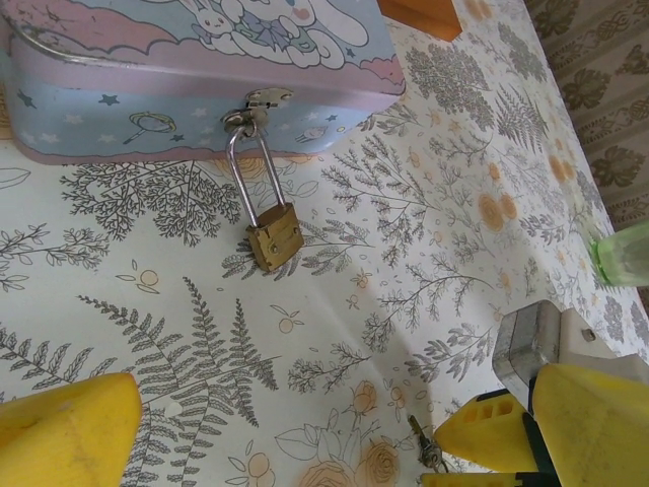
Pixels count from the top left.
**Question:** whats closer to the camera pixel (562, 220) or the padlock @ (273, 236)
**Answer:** the padlock @ (273, 236)

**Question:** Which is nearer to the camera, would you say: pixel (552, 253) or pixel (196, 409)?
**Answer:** pixel (196, 409)

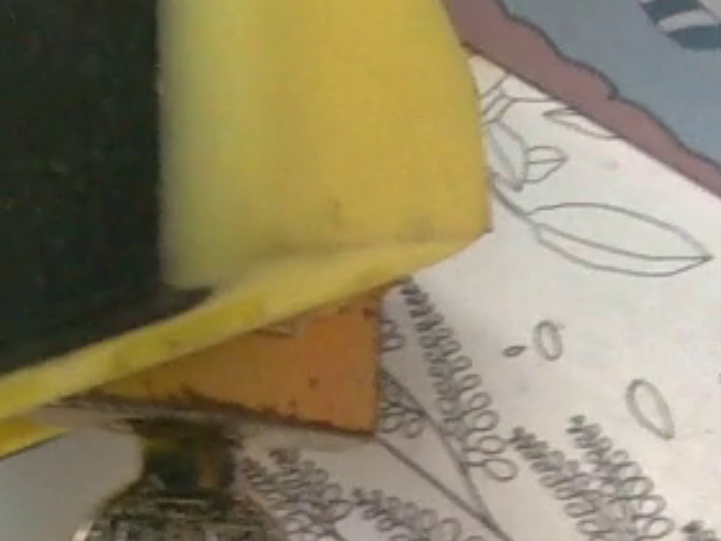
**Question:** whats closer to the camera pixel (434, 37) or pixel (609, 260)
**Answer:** pixel (434, 37)

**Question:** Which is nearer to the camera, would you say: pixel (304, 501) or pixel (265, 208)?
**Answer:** pixel (265, 208)

